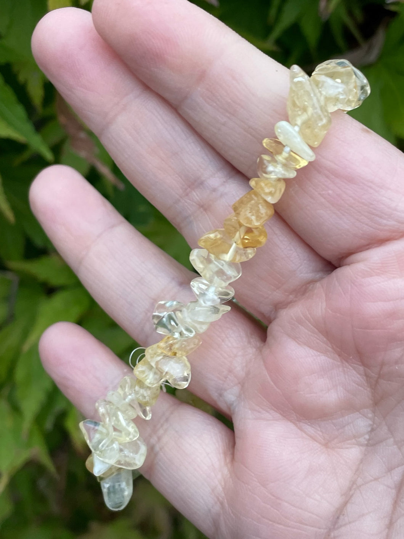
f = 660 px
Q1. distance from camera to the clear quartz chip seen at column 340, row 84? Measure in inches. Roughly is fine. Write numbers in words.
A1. Six inches.

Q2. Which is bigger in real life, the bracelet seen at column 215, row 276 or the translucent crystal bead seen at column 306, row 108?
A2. The bracelet.

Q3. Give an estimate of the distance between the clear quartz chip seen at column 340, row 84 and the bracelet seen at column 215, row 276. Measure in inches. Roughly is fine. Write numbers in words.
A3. Two inches.

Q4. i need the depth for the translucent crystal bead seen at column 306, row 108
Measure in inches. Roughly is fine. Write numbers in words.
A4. Five inches.

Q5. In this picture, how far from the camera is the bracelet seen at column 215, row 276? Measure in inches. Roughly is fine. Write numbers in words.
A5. Six inches.

